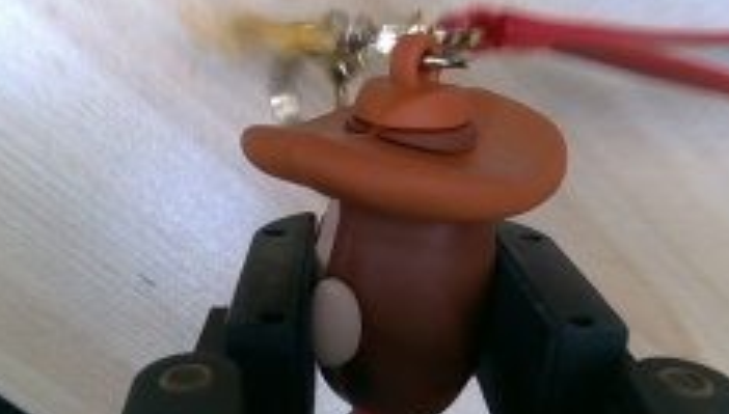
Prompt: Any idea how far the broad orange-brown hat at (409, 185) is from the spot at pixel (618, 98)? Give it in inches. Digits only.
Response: 4.3

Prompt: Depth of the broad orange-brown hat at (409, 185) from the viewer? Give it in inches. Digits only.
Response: 3.1

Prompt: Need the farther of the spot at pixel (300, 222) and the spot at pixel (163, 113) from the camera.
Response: spot at pixel (163, 113)

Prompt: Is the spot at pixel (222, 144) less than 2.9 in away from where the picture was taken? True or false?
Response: false

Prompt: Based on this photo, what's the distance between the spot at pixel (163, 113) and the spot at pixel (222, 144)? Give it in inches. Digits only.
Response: 0.6

